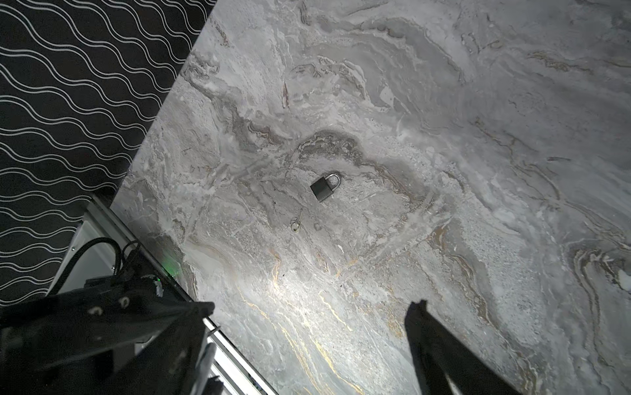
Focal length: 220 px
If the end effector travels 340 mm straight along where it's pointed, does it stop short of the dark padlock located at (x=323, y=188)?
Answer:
no
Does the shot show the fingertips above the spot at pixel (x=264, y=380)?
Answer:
yes
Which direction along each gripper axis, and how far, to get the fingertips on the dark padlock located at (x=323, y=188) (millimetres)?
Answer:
35 mm to the right, then 73 mm down, then 269 mm forward
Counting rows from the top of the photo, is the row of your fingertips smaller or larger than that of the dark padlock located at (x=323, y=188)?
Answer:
larger
